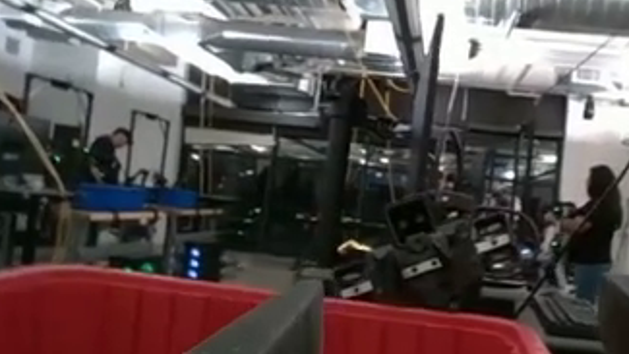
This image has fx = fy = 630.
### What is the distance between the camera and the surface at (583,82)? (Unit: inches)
The camera is 209.0 in from the surface at (583,82).

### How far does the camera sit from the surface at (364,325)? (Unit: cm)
About 53.4 cm.

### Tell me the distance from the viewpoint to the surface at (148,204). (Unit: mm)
Roughly 5193 mm.

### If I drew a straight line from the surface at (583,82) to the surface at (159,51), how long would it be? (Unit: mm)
Looks like 3785 mm.

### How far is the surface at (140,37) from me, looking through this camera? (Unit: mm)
Roughly 5623 mm.

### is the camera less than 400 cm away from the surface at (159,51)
No.

